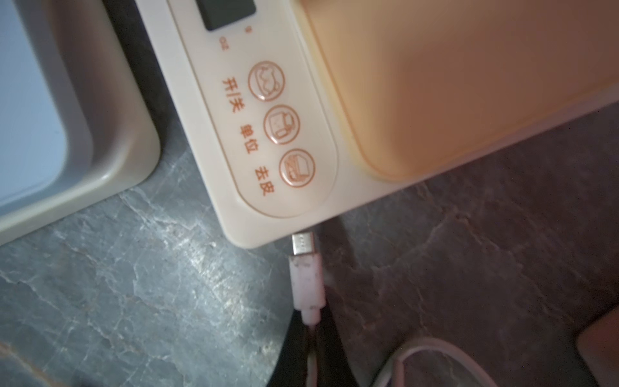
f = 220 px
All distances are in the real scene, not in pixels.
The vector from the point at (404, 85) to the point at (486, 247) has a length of 8 centimeters.
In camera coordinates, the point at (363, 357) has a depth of 10 centimeters.
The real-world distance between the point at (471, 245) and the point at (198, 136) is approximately 12 centimeters.
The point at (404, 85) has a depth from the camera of 6 centimeters.
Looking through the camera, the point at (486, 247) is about 10 centimeters away.
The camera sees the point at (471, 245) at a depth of 10 centimeters.
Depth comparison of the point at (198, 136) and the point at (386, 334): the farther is the point at (386, 334).
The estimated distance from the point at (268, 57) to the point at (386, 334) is 12 centimeters.
